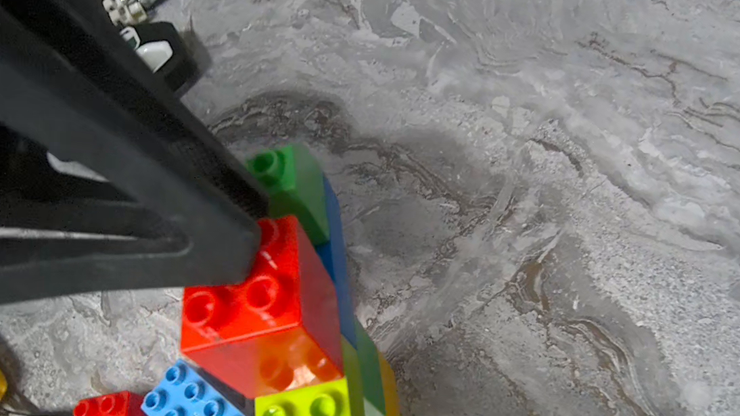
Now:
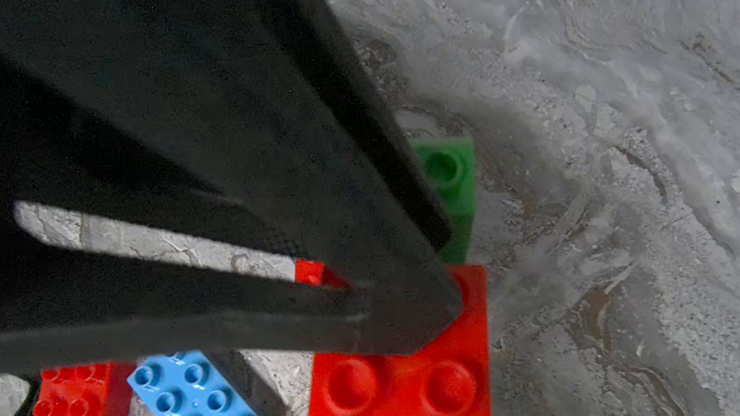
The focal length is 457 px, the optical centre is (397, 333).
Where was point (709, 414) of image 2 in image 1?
[647, 348]
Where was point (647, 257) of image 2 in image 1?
[572, 224]
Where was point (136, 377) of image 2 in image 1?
[146, 403]
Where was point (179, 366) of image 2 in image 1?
[180, 387]
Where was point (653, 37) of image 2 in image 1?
[553, 44]
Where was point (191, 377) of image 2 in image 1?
[189, 394]
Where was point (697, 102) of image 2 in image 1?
[599, 87]
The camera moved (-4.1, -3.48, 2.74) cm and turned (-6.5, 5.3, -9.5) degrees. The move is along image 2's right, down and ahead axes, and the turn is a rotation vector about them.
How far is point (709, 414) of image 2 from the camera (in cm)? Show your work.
Match in image 1: (647, 348)
Lens distortion: small
With the camera's turn undone = (647, 348) rotated by (6.5, -5.3, 9.5) degrees = (593, 333)
Parallax in x = 593 - 709 = -116 px
Pixels from centre = 593 - 397 = 196 px
Depth = (focal length * move right - pixels from centre * move ahead) / parallax = (457 * (-4.1) - 196 * 2.74) / (-116) = (-1873.7 - 537.04) / (-116) = -2410.74 / (-116) = 20.8 cm
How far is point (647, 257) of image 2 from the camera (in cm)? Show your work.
Match in image 1: (572, 224)
Lens distortion: small
With the camera's turn undone = (572, 224) rotated by (6.5, -5.3, 9.5) degrees = (549, 200)
Parallax in x = 549 - 647 = -98 px
Pixels from centre = 549 - 397 = 152 px
Depth = (focal length * move right - pixels from centre * move ahead) / parallax = (457 * (-4.1) - 152 * 2.74) / (-98) = (-1873.7 - 416.48) / (-98) = -2290.18 / (-98) = 23.4 cm
